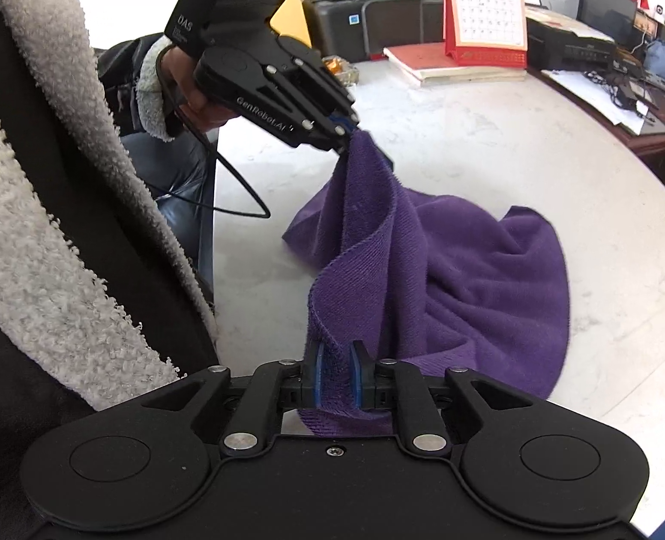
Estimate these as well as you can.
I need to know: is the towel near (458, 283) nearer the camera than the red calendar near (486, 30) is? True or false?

true

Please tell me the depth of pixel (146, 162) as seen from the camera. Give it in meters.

0.749 metres

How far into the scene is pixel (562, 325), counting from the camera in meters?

0.238 metres

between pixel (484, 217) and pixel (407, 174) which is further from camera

pixel (407, 174)

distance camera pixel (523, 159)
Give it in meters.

0.372 metres

